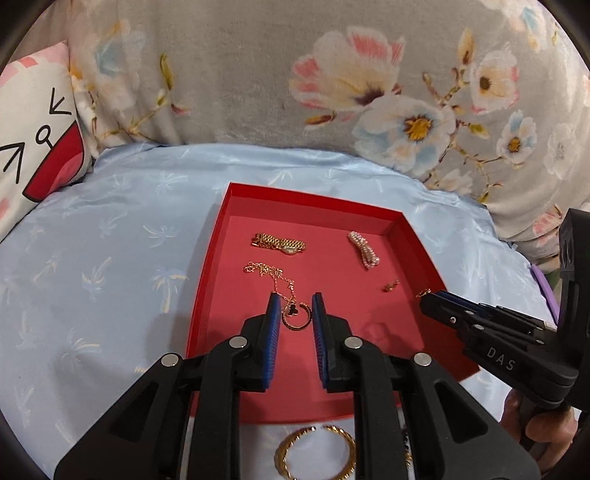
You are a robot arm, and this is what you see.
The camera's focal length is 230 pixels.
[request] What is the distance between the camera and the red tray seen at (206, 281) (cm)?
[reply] approximately 16.6 centimetres
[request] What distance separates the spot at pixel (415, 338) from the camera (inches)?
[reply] approximately 8.2 inches
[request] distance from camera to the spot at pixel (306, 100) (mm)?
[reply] approximately 338 millimetres
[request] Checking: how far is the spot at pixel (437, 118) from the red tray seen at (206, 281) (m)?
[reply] approximately 0.481 metres
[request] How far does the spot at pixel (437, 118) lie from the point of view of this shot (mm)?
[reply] approximately 340 millimetres
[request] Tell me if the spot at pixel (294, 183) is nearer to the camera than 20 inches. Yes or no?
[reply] yes
